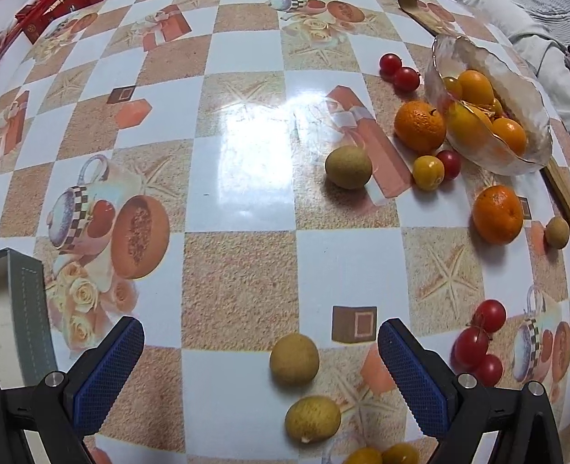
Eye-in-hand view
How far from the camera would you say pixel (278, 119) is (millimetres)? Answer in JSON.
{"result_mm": 181}
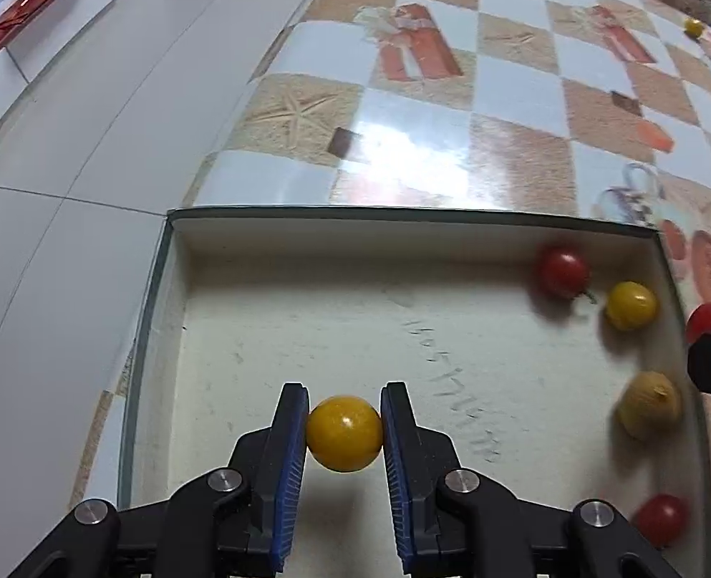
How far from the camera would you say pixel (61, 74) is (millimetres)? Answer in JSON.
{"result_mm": 1124}
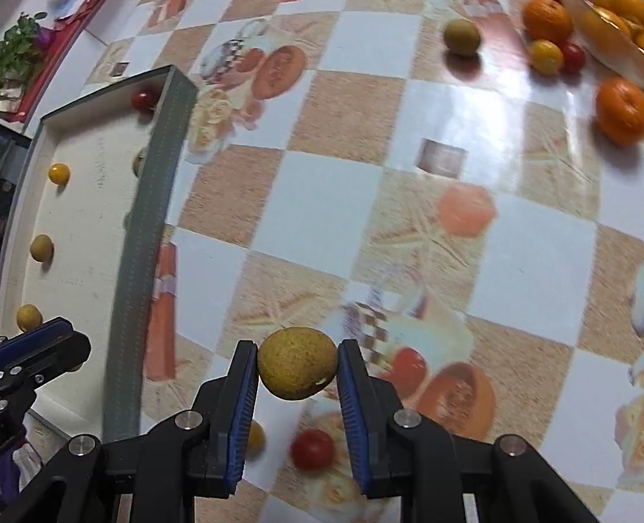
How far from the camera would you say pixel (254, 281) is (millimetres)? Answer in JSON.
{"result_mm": 203}
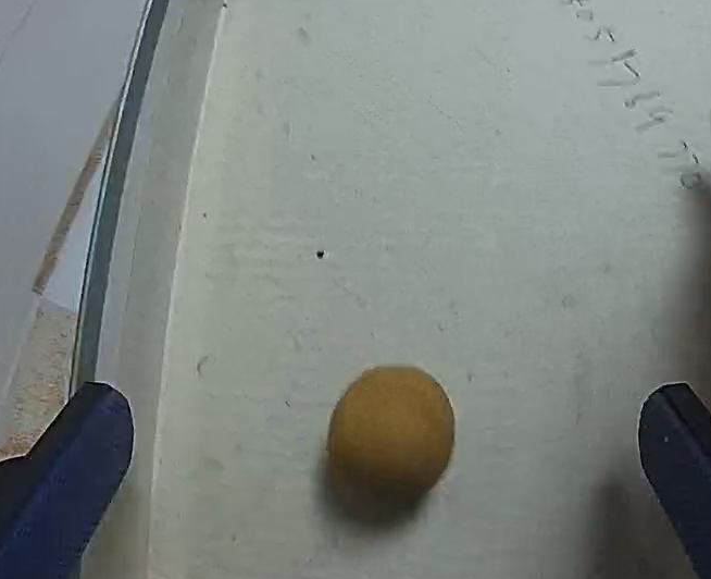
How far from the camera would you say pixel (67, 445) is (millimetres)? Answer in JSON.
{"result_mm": 93}
